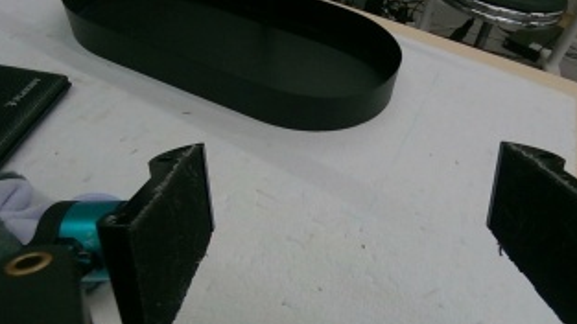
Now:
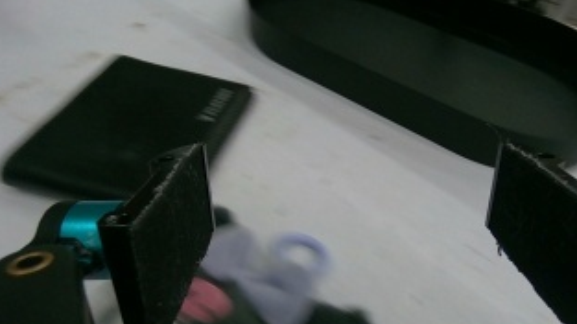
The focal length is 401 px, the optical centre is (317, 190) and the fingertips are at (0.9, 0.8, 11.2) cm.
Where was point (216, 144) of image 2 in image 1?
[26, 127]
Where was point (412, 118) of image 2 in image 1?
[221, 95]
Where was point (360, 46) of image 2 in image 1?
[184, 40]
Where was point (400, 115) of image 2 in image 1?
[212, 93]
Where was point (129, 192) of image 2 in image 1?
out of view
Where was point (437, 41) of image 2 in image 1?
[260, 33]
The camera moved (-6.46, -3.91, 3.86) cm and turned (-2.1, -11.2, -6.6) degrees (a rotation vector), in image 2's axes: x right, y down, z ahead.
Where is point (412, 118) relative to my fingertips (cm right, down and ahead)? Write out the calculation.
Same point in image 1: (221, 95)
Lens distortion: small
Without the rotation = (221, 95) rotated by (2.1, 11.2, 6.6) degrees = (313, 76)
Shift in x = 313 - 412 = -99 px
Pixels from centre = 313 - 317 = -4 px
Depth = (focal length × move right - pixels from centre × move ahead) / shift = (401 × (-6.46) - (-4) × 3.86) / (-99) = (-2590.46 - (-15.44)) / (-99) = -2575.02 / (-99) = 26.0 cm
Right of the camera = (x - centre x) × depth / focal length = (412 - 317) × 26.0 / 401 = 6.2 cm
Down from the camera = (y - centre y) × depth / focal length = (118 - 190) × 26.0 / 401 = -4.7 cm
From the fingertips = (right, down, depth) - fingertips = (6.2, -4.7, 26.0) - (0.9, 0.8, 11.2) = (5.3, -5.5, 14.8) cm
Would the fingertips close on that exact spot? no
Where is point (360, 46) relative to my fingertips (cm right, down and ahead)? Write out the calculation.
Same point in image 1: (184, 40)
Lens distortion: small
Without the rotation = (184, 40) rotated by (2.1, 11.2, 6.6) degrees = (283, 20)
Shift in x = 283 - 360 = -77 px
Pixels from centre = 283 - 317 = -34 px
Depth = (focal length × move right - pixels from centre × move ahead) / shift = (401 × (-6.46) - (-34) × 3.86) / (-77) = (-2590.46 - (-131.24)) / (-77) = -2459.22 / (-77) = 31.9 cm
Right of the camera = (x - centre x) × depth / focal length = (360 - 317) × 31.9 / 401 = 3.4 cm
Down from the camera = (y - centre y) × depth / focal length = (46 - 190) × 31.9 / 401 = -11.5 cm
From the fingertips = (right, down, depth) - fingertips = (3.4, -11.5, 31.9) - (0.9, 0.8, 11.2) = (2.5, -12.3, 20.7) cm
Would the fingertips close on that exact spot? no
